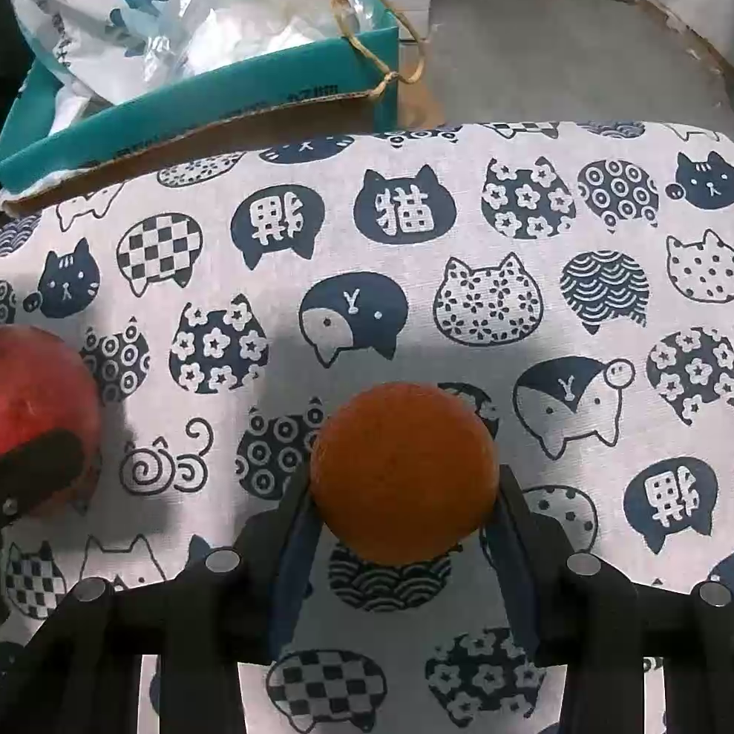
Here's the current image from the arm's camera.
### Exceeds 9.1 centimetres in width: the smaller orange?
Nope

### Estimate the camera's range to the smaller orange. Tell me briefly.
The smaller orange appears at a camera distance of 9.4 centimetres.

